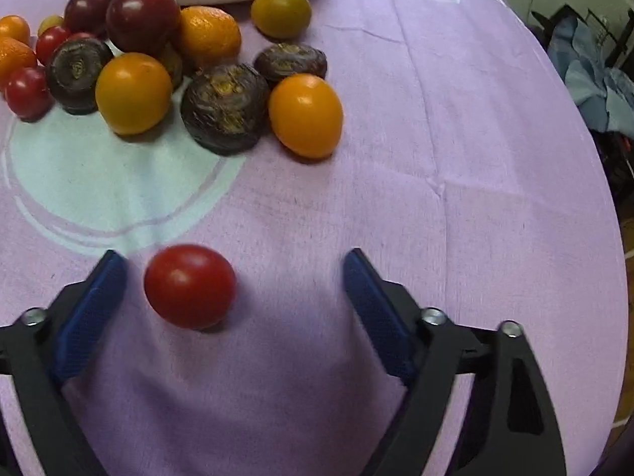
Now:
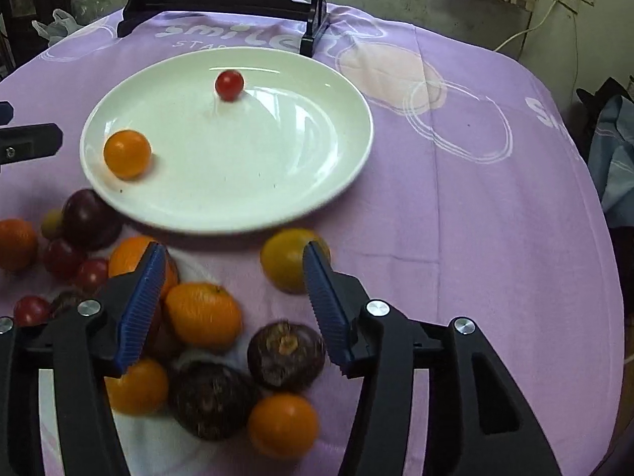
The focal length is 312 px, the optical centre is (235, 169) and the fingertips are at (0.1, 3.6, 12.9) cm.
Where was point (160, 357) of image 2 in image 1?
[165, 67]
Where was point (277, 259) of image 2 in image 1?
[266, 5]
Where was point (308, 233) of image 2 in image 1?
out of view
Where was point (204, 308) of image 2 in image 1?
[209, 19]
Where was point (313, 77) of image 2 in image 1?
out of view
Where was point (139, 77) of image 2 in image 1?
out of view
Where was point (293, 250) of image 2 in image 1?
out of view
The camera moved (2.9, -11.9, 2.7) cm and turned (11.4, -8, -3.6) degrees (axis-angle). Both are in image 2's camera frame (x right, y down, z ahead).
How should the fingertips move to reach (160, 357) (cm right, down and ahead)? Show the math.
Match in image 1: (165, 67)
Lens distortion: too large to triangulate
Depth ≈ 14.5 cm
Right of the camera ≈ -4.1 cm
Down from the camera ≈ 10.4 cm
From the fingertips = (right, down, depth) - fingertips = (-4.1, 10.4, 14.5) - (0.1, 3.6, 12.9) = (-4.2, 6.8, 1.6) cm
Would the fingertips close on that exact spot? no
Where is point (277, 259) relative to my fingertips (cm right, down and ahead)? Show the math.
Match in image 1: (266, 5)
Lens distortion: too large to triangulate
Depth ≈ 17.1 cm
Right of the camera ≈ 2.4 cm
Down from the camera ≈ 5.2 cm
From the fingertips = (right, down, depth) - fingertips = (2.4, 5.2, 17.1) - (0.1, 3.6, 12.9) = (2.3, 1.6, 4.2) cm
Would the fingertips close on that exact spot? no
